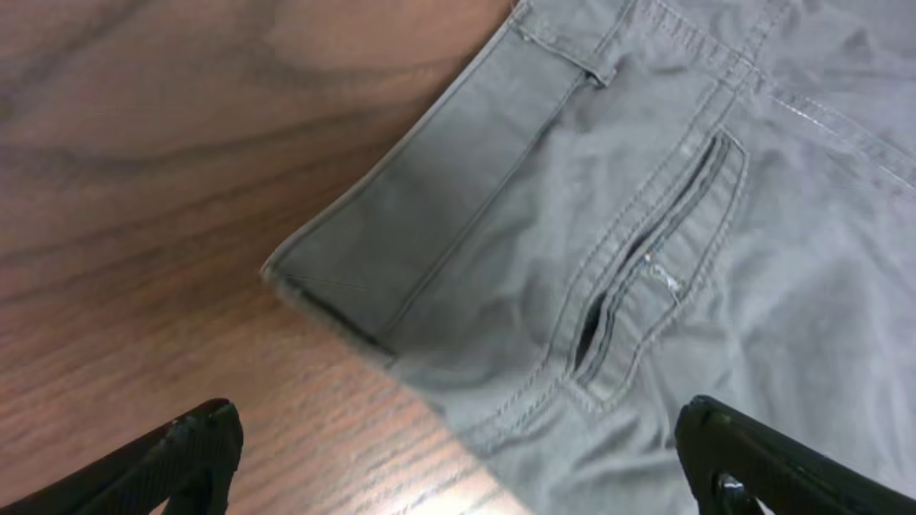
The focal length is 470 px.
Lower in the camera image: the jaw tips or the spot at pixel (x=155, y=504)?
In the camera image, the spot at pixel (x=155, y=504) appears lower than the jaw tips.
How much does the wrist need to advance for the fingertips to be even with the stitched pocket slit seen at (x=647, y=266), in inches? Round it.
4 in more.
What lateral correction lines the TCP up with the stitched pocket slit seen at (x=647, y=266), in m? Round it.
I'd say 0.08 m right.
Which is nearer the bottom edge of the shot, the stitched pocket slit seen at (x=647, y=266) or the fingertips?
The fingertips are closer to the bottom edge than the stitched pocket slit seen at (x=647, y=266).
